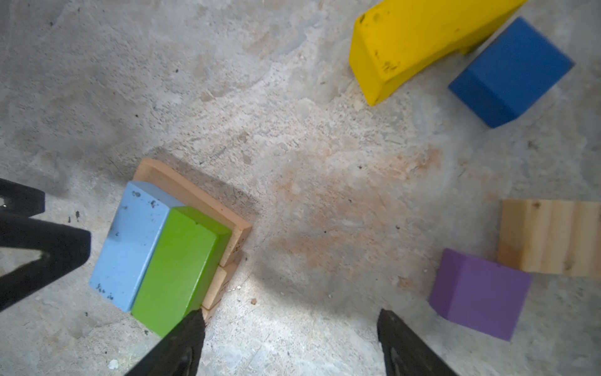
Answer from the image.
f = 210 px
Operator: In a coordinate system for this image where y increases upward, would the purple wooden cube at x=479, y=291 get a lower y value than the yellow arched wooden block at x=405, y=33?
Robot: yes
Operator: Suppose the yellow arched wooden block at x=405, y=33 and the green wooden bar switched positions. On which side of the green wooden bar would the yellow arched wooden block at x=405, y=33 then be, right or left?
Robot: left
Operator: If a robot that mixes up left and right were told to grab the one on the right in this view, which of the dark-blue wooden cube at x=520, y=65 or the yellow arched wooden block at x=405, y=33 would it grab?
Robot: the yellow arched wooden block
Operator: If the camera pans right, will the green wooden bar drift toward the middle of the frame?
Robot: no
